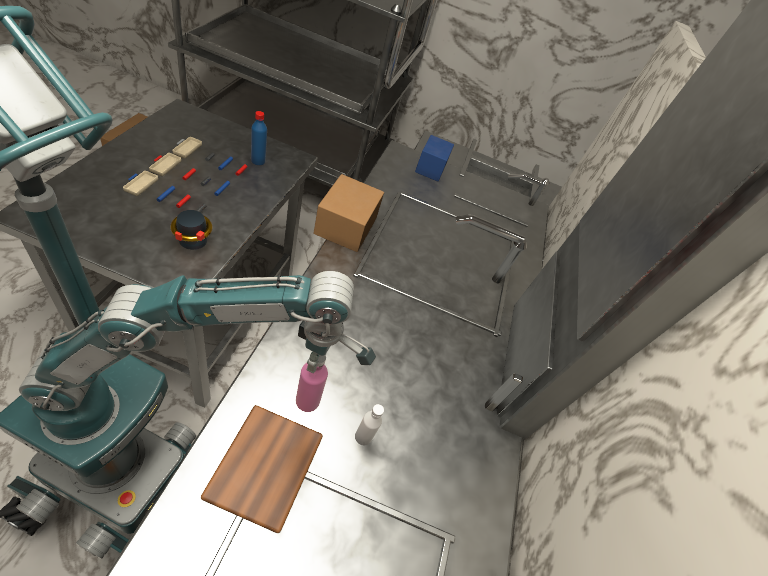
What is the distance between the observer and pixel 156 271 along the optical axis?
1.400 meters

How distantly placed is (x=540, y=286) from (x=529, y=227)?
634 mm

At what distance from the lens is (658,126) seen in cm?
107.1

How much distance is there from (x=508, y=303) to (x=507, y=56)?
170.0 centimetres

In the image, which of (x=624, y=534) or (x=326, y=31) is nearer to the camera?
(x=624, y=534)

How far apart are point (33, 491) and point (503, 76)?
291.3 cm

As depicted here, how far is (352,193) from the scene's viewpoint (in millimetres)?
1627

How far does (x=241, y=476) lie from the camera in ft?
3.425

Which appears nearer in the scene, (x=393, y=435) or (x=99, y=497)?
(x=393, y=435)

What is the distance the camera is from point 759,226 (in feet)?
2.265

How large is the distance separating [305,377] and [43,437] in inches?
27.17

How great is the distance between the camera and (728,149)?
757 millimetres

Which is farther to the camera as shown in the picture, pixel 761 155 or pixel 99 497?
pixel 99 497

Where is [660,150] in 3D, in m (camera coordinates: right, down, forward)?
(0.629, -0.313, 1.007)

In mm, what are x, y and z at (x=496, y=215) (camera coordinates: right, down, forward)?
(508, -328, 2001)

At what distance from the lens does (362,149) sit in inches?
93.99

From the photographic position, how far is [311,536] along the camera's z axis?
1026 mm

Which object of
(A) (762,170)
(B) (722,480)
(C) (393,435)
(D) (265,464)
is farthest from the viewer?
(C) (393,435)

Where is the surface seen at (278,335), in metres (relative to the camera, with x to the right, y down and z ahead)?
(-0.319, 0.144, 1.339)

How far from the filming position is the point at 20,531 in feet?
5.192

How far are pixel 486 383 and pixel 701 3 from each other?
2.218 m

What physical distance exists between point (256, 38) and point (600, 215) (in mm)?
2240

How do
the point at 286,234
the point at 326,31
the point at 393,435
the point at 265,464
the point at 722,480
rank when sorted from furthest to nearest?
the point at 326,31 > the point at 286,234 > the point at 393,435 > the point at 265,464 > the point at 722,480
